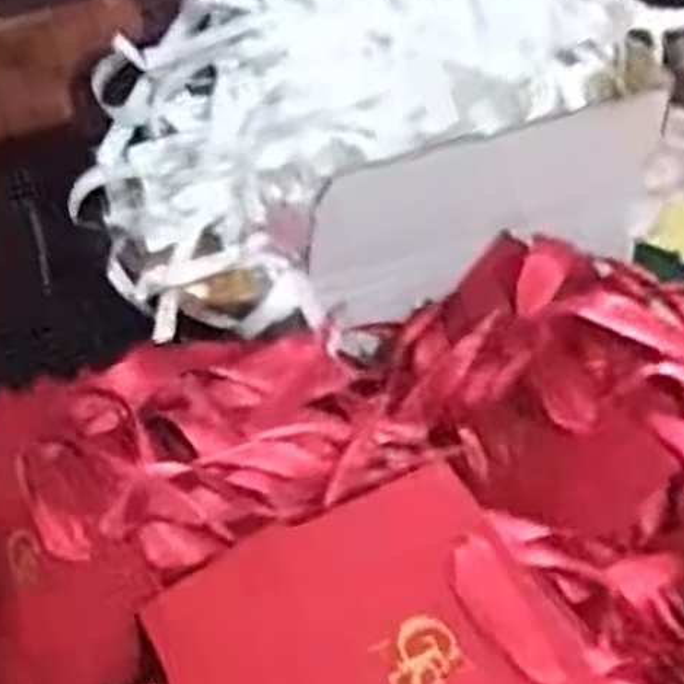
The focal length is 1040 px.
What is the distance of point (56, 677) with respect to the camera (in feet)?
1.444

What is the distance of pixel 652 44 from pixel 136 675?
1.311ft

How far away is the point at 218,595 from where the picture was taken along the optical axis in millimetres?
399

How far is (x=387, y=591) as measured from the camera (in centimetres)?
40.2

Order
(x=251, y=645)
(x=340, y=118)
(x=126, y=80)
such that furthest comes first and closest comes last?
(x=126, y=80)
(x=340, y=118)
(x=251, y=645)

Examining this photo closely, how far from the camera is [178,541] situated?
0.436 meters

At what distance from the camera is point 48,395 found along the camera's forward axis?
491mm

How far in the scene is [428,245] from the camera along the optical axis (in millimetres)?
566

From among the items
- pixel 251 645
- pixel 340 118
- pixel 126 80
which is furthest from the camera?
pixel 126 80

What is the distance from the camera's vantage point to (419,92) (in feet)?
1.676

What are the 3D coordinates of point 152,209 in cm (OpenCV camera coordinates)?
(-9.4, -6.6, 51.4)

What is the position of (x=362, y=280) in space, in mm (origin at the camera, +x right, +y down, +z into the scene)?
(10, -32, 568)

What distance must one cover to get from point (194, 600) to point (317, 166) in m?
0.206

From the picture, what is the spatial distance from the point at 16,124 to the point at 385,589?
339 millimetres

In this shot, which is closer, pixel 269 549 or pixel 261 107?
pixel 269 549

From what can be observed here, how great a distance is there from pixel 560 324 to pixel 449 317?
0.235 feet

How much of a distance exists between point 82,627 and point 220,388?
0.452 ft

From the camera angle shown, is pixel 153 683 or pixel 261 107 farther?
pixel 261 107

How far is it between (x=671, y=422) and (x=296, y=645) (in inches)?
7.82

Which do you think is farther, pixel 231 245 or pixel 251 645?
pixel 231 245

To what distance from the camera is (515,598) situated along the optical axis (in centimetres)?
40.5

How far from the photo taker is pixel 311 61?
506 millimetres

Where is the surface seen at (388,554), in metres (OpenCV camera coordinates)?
(0.018, 0.083, 0.409)
